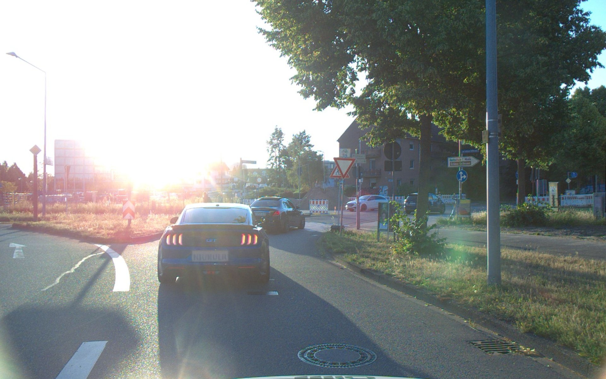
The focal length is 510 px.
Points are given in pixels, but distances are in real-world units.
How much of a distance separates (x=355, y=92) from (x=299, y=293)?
852 centimetres

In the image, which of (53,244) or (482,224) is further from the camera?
(482,224)

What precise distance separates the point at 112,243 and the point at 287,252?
6.47 metres

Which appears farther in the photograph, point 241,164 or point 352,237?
point 241,164

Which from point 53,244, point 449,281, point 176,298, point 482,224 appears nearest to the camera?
point 176,298

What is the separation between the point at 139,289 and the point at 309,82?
786 cm

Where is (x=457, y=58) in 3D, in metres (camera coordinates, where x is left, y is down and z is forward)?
(-3.08, -2.50, 10.50)

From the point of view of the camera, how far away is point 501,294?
7.10 metres

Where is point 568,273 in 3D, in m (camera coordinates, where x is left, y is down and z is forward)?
(-4.65, 1.49, 9.10)

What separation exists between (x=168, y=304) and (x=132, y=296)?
893 millimetres

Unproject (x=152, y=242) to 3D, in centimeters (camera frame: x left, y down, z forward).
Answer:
(522, 179, 1712)

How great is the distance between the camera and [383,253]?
1283cm

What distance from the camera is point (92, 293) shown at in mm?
8076

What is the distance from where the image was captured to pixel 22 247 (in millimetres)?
15206

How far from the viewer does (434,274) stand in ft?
29.7

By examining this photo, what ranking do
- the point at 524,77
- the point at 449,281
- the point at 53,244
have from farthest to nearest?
the point at 53,244 > the point at 524,77 > the point at 449,281

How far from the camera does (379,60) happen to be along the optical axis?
10356 millimetres

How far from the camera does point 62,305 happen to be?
23.6 feet

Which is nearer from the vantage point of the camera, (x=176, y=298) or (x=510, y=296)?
(x=510, y=296)

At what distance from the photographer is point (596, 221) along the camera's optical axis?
21.4m

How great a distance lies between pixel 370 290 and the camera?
8.37 meters

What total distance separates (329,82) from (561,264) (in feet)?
23.4

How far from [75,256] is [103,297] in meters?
5.70
